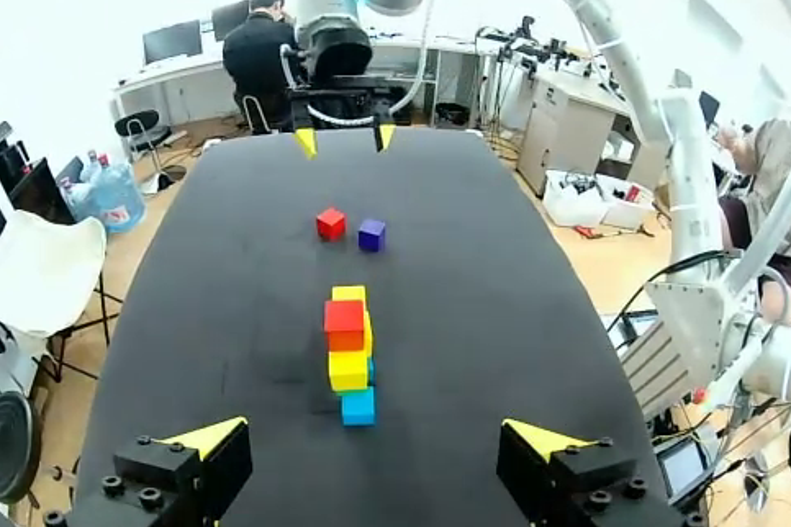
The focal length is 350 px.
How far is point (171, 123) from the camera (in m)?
2.76
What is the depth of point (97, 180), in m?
1.42
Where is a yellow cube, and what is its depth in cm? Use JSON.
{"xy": [348, 365], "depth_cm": 27.4}
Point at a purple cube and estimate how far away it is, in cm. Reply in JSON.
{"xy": [374, 229], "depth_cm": 47.2}
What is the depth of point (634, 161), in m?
1.75
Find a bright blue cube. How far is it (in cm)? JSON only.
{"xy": [359, 405], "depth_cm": 31.1}
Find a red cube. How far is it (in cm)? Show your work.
Location: (344, 315)
Opposite edges: (343, 301), (343, 351)
Apparent size = 351 − 301 = 50 px
Physical size ≈ 3.9 cm
Depth = focal length × physical size ÷ apparent size = 350 × 3.9 ÷ 50 = 27.3 cm
